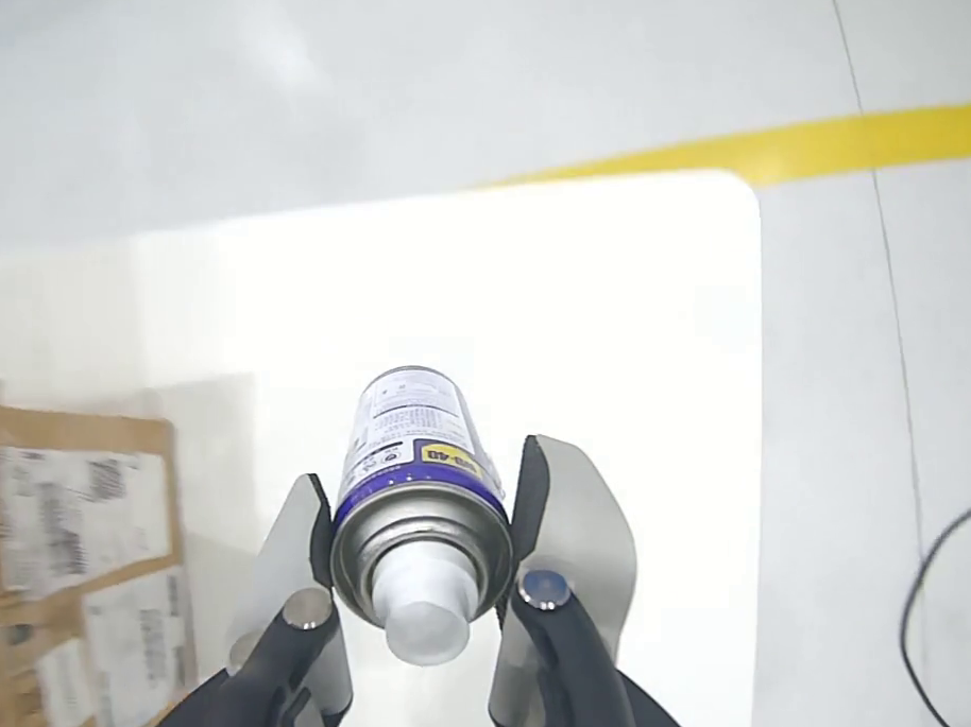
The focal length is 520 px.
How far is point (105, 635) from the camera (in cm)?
30.1
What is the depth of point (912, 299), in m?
0.791
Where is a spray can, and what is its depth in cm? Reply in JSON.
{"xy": [421, 558], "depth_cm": 9.6}
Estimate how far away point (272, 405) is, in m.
0.376
